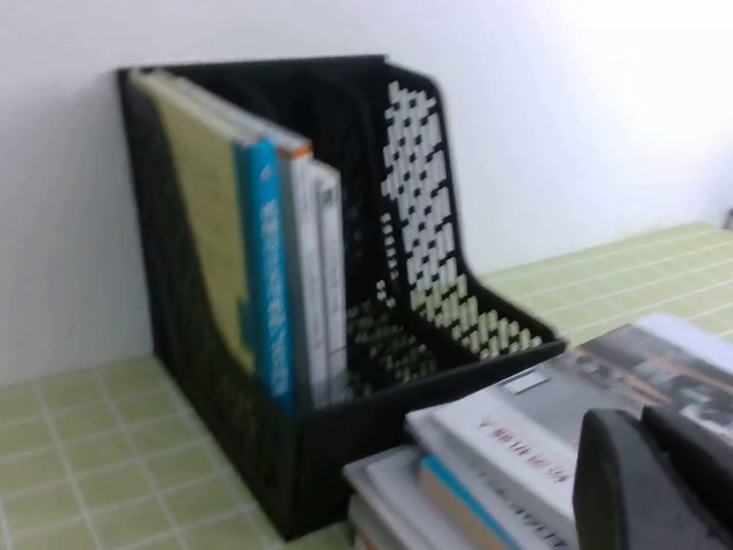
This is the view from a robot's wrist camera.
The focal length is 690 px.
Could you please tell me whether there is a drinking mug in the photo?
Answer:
No, there is no drinking mug in the photo.
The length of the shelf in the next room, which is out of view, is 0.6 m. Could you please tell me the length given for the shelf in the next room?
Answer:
The shelf in the next room is given as 0.6 m long.
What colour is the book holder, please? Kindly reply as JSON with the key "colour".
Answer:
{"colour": "black"}
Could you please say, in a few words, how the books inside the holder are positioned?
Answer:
Standing upright
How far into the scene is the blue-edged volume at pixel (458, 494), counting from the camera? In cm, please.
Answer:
41.0cm
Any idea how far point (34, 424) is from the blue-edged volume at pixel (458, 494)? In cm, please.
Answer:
34.3cm
